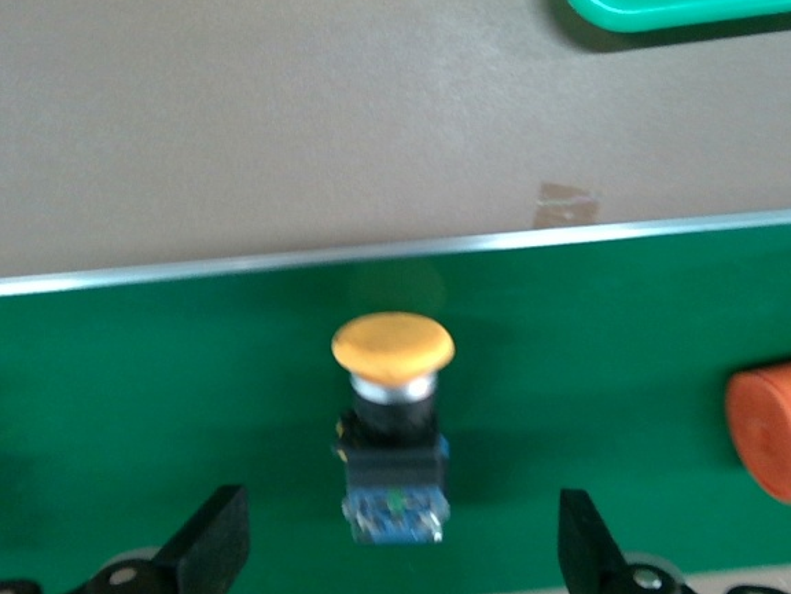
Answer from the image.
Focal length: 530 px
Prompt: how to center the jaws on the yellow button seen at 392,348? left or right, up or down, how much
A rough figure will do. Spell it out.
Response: one centimetre left; four centimetres up

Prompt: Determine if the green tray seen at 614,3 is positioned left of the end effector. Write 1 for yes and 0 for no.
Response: 0

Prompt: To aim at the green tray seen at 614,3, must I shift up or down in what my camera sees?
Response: up

